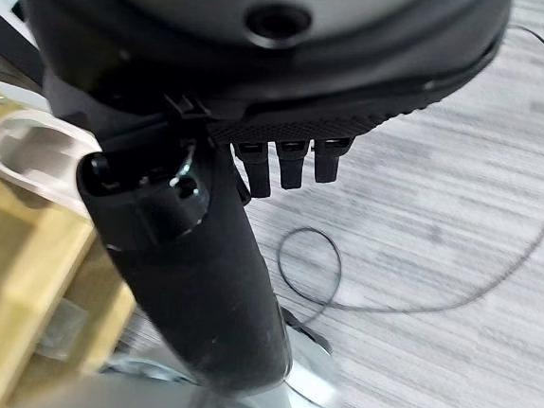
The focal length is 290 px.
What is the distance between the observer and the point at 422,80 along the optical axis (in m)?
0.054

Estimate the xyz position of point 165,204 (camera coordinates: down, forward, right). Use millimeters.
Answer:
(0, 60, -23)

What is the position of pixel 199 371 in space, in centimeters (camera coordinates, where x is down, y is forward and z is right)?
(5.1, 8.5, -2.2)

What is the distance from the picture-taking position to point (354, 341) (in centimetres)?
53.6

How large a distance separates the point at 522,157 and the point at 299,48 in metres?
0.738

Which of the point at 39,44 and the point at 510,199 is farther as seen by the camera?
the point at 510,199

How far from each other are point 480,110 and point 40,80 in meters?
0.758

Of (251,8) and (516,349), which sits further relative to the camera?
(516,349)

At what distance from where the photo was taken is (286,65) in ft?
0.160

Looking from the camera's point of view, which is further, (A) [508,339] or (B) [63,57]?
(A) [508,339]

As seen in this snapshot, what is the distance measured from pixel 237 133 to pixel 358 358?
0.572 m

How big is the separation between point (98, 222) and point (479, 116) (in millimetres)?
766

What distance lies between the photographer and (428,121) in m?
0.649

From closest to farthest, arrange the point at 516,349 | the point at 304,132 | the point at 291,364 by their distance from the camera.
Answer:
the point at 304,132 → the point at 291,364 → the point at 516,349

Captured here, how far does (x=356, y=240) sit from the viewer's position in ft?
1.964

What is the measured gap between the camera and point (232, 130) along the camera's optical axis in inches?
2.61

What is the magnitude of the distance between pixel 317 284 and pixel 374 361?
16.7 centimetres

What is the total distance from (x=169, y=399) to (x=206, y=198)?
0.351ft

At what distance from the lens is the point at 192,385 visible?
12.9cm

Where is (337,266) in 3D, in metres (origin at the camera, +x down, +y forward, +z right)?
(0.128, 0.588, 0.133)

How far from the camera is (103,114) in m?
0.060

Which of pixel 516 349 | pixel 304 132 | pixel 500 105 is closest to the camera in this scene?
pixel 304 132

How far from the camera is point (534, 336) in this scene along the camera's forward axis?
1.609 ft
